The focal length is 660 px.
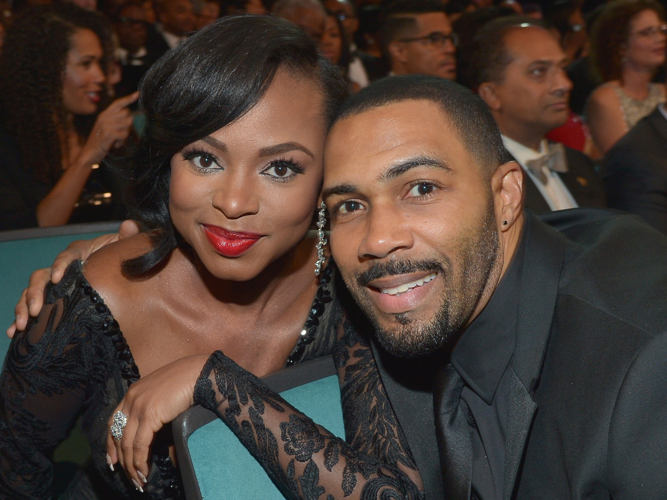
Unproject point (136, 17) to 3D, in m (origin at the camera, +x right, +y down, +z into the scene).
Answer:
(-1.80, -2.13, 6.00)

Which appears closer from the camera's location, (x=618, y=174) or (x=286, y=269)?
(x=286, y=269)

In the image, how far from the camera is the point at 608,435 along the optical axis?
4.07ft

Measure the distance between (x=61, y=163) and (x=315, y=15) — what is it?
240 centimetres

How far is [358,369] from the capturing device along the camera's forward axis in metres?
1.77

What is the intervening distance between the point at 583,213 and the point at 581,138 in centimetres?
336

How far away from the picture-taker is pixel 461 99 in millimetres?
1634

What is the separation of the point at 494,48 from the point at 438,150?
95.3 inches

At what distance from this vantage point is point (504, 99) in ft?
11.7

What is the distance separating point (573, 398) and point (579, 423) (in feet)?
0.17

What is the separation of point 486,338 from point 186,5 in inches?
201

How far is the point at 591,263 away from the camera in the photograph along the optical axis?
1512 millimetres

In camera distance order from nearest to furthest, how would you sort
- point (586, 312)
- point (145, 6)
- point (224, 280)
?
1. point (586, 312)
2. point (224, 280)
3. point (145, 6)

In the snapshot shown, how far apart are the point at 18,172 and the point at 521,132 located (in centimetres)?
260

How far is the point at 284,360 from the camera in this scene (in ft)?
6.86

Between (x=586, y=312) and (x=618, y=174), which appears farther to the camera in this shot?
(x=618, y=174)

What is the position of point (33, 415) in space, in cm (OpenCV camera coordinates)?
(-83, 46, 181)

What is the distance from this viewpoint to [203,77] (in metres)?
1.67

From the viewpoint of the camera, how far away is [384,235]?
1.45m

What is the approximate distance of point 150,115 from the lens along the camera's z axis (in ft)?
5.91

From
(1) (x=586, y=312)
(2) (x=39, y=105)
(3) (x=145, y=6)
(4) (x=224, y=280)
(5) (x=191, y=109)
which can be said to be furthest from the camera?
(3) (x=145, y=6)

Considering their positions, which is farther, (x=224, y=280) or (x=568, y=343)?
(x=224, y=280)

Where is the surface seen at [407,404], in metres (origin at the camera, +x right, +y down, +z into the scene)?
(0.19, 0.40, 1.71)
